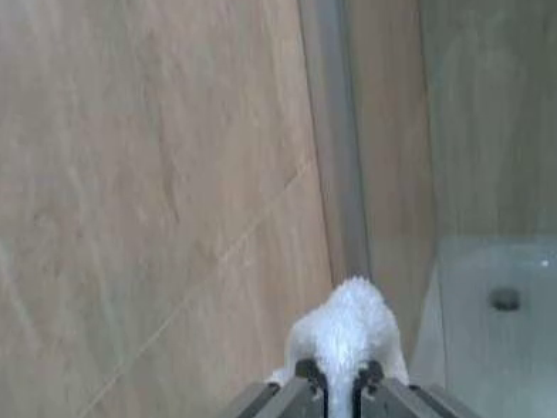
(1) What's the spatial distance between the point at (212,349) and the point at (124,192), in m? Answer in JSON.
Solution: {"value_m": 0.104}
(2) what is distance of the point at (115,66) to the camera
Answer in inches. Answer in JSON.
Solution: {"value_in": 9.4}
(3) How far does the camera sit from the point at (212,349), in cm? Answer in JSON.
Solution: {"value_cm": 30.5}
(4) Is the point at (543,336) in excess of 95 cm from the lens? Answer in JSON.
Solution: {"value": false}
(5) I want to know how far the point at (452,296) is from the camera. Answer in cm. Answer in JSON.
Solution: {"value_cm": 48.7}
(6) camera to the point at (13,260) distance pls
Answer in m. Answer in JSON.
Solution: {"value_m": 0.193}
